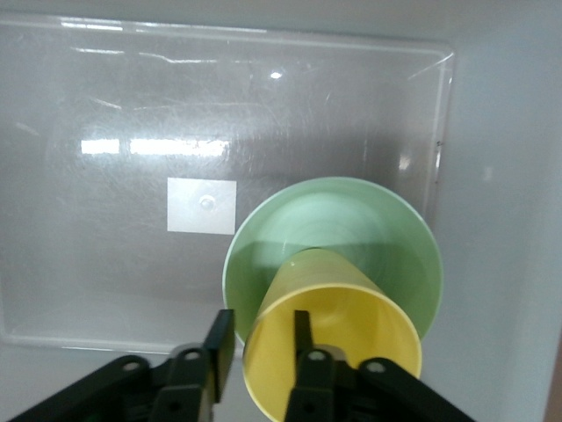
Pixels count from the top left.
<question>Tell me the distance from the viewpoint to the pale mint-green round bowl at (352,229). No need to be exact. Reply in plain English.</question>
<answer>It's about 23 cm away.</answer>
<question>camera to the small yellow plastic cup at (339,338) distance pls
No need to be exact. Reply in plain English.</question>
<answer>Close to 22 cm.</answer>
<question>the depth at the green bowl at (385,236)? No need to be exact. Reply in plain English.</question>
<answer>The depth is 22 cm.</answer>
<question>What distance is there between the green bowl at (385,236) and the small yellow plastic cup at (339,338)? No need to be exact. Reply in plain English.</question>
<answer>That's roughly 7 cm.</answer>
<question>Kindly provide the distance between point (196,243) and the pale mint-green round bowl at (352,229). No need to be exact. Reply in plain English.</question>
<answer>The distance is about 11 cm.</answer>
<question>Camera-to-point (445,142) range? No need to be exact. Reply in plain English.</question>
<answer>The camera is 22 cm from point (445,142).</answer>
